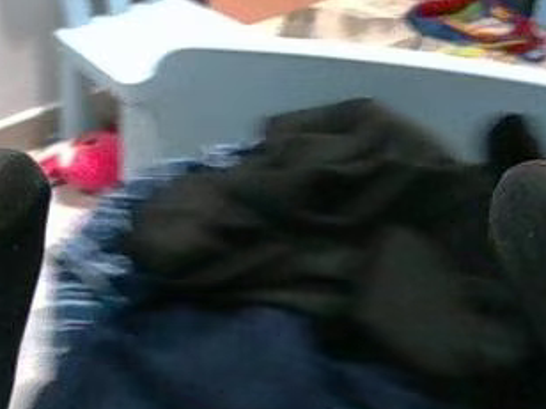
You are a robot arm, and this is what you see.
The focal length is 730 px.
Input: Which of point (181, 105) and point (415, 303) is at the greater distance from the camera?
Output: Point (181, 105) is the farther one.
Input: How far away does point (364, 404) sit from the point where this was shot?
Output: It's roughly 32.8cm from the lens.
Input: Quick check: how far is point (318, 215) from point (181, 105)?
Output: Straight line: 24.1cm.
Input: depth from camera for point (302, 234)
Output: 35.5cm.
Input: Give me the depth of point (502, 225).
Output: About 10.3cm from the camera.
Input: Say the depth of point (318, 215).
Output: Approximately 35.8cm.
